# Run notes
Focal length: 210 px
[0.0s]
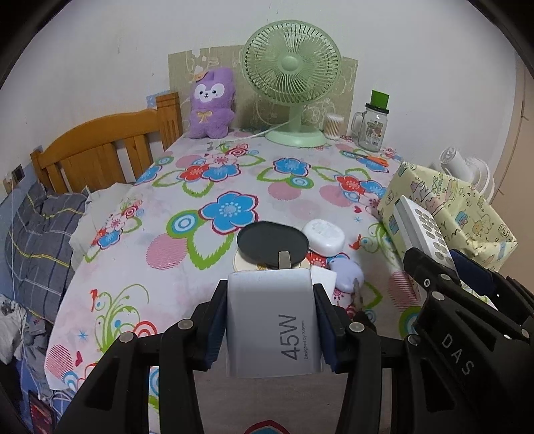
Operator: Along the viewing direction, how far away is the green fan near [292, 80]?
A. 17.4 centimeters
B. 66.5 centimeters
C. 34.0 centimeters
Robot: C
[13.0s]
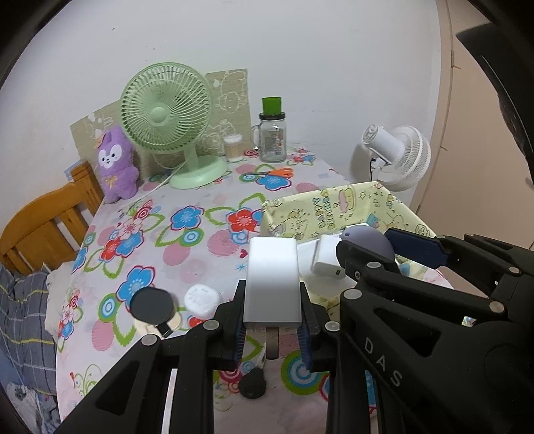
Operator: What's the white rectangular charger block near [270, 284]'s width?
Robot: 2.4 centimeters
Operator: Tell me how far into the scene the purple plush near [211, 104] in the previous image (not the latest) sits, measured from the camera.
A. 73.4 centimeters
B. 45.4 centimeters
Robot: B
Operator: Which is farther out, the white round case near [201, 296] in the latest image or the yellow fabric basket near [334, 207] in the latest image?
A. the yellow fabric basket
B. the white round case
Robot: A
